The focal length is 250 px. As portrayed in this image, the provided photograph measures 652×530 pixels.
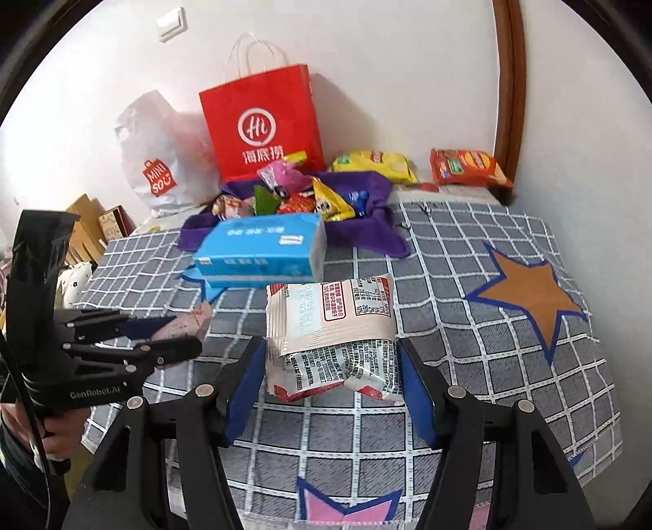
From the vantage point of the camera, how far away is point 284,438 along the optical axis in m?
0.174

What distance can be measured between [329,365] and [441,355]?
143 mm

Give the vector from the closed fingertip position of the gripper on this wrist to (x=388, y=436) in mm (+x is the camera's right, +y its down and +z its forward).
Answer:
(45, 89, 37)

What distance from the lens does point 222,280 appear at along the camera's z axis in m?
0.301

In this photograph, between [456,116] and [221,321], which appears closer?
[221,321]

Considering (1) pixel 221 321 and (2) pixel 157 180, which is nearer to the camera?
(1) pixel 221 321

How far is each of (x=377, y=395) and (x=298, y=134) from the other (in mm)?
482

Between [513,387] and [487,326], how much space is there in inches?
2.80

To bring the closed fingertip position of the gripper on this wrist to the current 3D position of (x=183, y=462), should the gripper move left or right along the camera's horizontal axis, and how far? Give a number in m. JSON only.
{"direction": "left", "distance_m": 0.038}

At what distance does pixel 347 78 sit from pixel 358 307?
0.556 m

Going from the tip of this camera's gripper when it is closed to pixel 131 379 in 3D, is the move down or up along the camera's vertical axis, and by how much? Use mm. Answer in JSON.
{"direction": "down", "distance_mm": 18}

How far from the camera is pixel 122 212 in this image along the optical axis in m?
0.700

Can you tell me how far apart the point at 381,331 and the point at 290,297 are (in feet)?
0.153

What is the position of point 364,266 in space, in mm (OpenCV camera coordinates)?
(42, -14, 313)

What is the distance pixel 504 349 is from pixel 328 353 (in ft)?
0.637

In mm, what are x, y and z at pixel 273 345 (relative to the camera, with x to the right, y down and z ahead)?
(-27, 32, 113)

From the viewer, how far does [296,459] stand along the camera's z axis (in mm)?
161

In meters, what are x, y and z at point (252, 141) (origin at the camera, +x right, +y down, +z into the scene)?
(-0.165, -0.285, 0.457)

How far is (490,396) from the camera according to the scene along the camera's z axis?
168mm

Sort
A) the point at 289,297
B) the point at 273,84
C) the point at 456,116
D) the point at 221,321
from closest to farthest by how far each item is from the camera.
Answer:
the point at 289,297 < the point at 221,321 < the point at 273,84 < the point at 456,116

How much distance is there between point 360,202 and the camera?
1.288 ft

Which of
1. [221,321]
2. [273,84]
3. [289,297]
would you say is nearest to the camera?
[289,297]

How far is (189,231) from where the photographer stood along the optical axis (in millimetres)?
370

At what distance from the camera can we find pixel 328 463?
15.7cm

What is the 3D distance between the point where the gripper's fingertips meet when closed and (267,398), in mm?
114

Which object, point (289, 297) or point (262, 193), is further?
point (262, 193)

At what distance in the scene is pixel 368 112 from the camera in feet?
1.596
